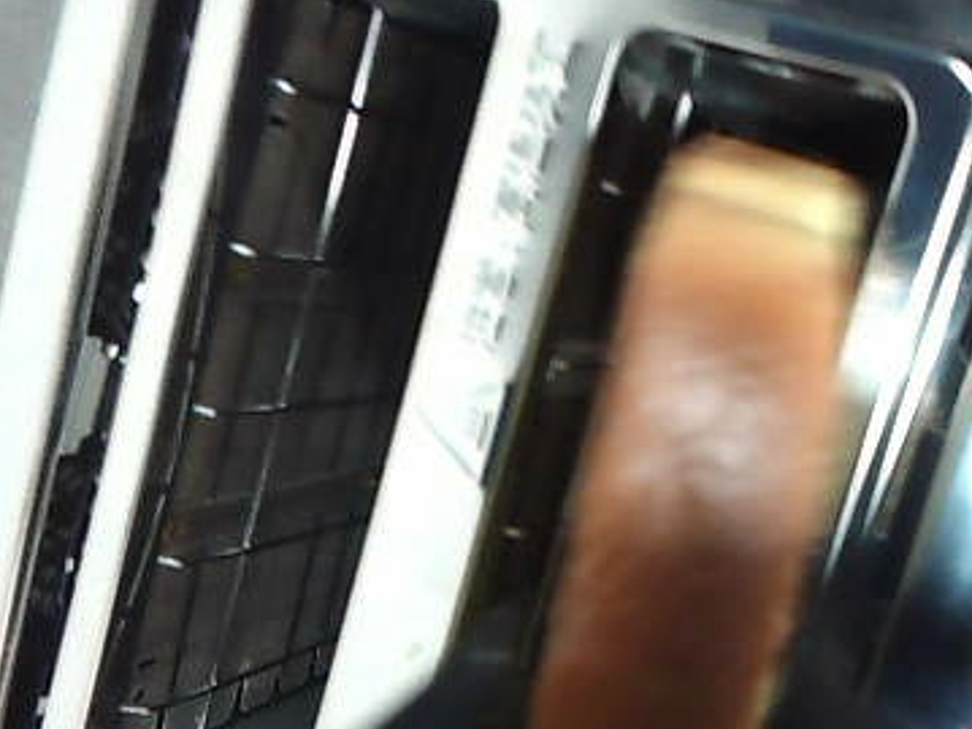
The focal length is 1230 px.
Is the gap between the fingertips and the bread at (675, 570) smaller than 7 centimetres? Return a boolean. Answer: true
